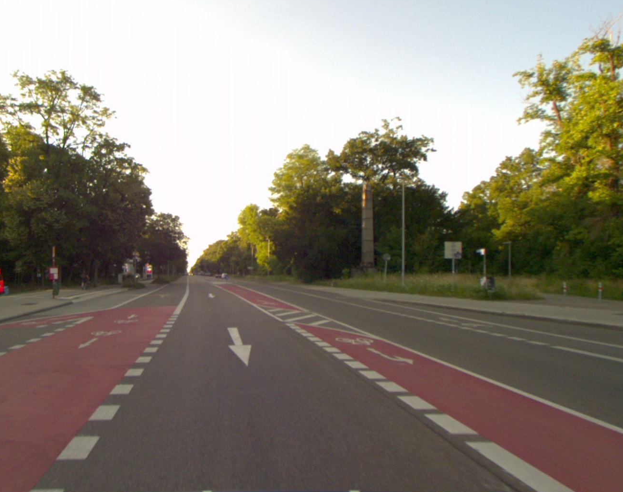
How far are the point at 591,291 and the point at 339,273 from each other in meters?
27.8

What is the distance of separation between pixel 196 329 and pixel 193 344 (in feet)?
8.98

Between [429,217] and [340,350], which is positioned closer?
[340,350]

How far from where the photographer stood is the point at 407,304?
25.3 meters

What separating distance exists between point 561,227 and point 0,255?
55770 mm

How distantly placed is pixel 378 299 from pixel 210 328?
1685 cm

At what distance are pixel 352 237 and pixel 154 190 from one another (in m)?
24.4

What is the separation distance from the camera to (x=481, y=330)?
46.8 feet

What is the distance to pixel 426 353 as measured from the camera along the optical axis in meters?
9.69

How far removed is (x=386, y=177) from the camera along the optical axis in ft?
200

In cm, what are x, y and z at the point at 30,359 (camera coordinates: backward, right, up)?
(-775, -574, -231)

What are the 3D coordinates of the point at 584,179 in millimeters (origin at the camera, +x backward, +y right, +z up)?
(-39151, 19529, 4771)

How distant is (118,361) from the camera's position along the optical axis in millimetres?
7616

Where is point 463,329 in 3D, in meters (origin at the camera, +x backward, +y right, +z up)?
(-14.27, 4.24, -2.53)

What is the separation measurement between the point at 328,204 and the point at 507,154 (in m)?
43.0

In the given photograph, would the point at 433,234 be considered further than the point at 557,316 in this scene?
Yes

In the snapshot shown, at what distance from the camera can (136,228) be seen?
42237 mm

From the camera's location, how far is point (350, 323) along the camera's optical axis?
14844 mm

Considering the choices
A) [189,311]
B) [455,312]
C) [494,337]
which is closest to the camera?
[494,337]

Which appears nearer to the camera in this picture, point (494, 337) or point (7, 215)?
point (494, 337)

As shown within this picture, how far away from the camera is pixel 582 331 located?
15.5 metres

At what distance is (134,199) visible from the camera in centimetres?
4083

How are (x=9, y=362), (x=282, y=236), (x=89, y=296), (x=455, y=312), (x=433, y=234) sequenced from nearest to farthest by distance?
(x=9, y=362), (x=455, y=312), (x=89, y=296), (x=433, y=234), (x=282, y=236)
